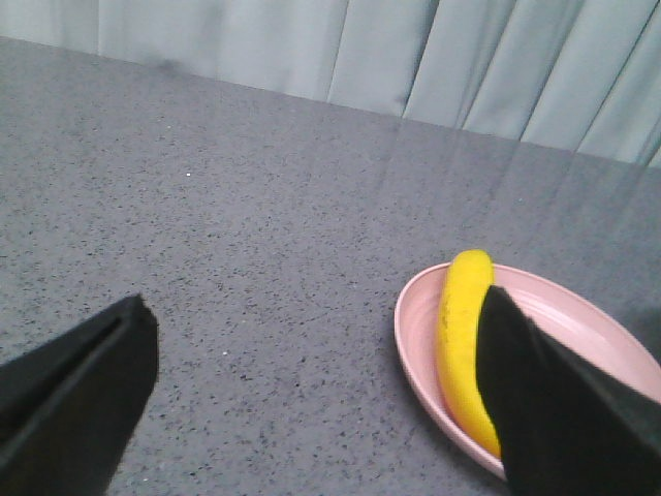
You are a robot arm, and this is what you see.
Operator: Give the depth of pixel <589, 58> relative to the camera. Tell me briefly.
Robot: Measured from the camera, pixel <589, 58> is 72.1cm away.
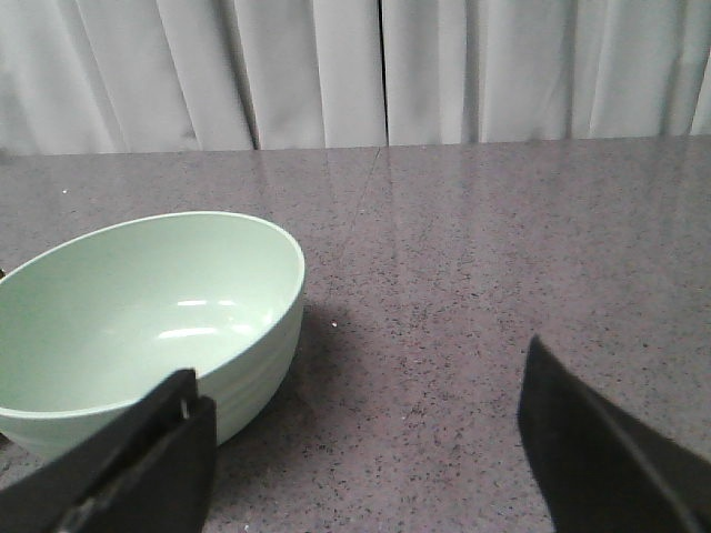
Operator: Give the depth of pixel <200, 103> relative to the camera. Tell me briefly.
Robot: Measured from the camera, pixel <200, 103> is 78.2cm away.
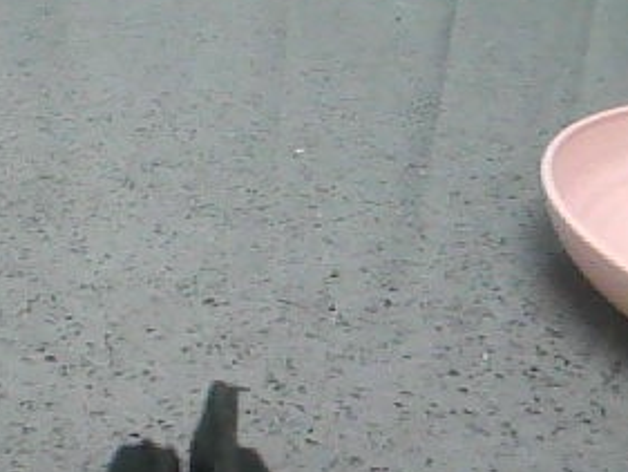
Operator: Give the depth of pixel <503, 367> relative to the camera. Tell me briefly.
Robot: Measured from the camera, pixel <503, 367> is 28.2cm away.
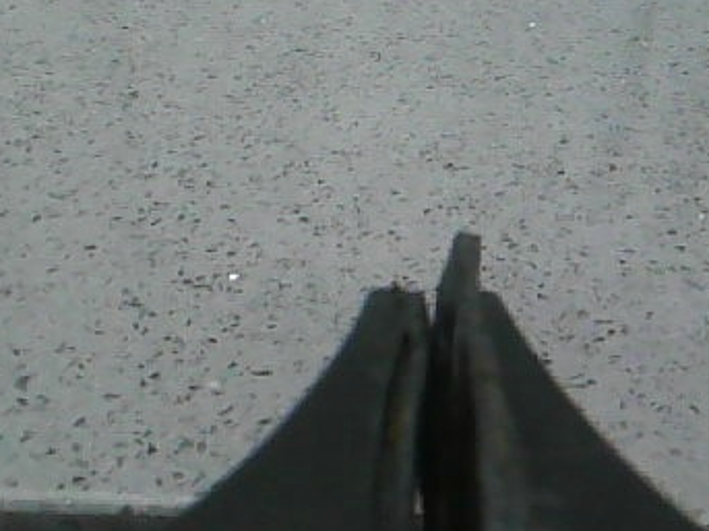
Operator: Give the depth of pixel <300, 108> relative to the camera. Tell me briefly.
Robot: Measured from the camera, pixel <300, 108> is 33.2cm away.
